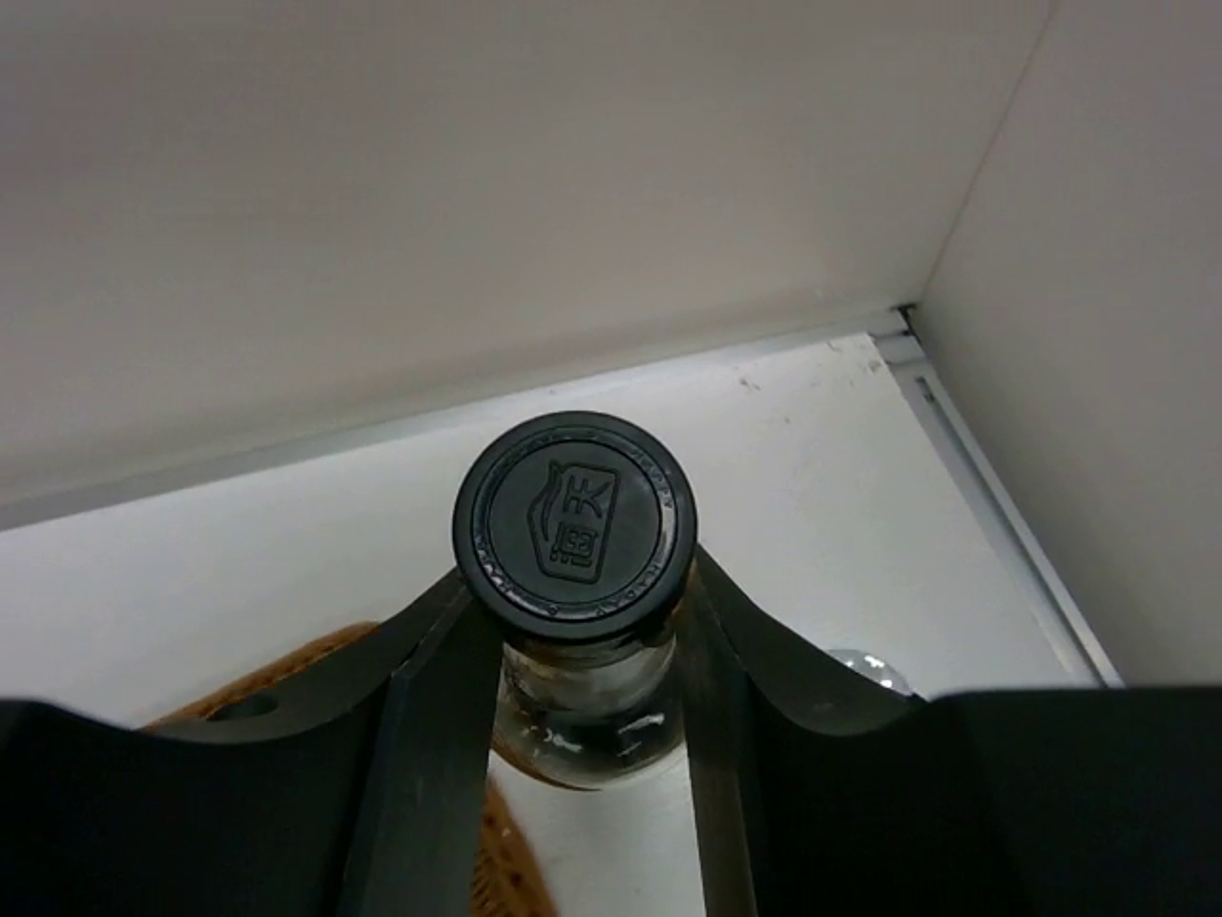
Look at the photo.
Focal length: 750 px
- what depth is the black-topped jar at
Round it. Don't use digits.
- ten centimetres
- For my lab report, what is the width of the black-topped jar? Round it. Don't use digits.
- three centimetres
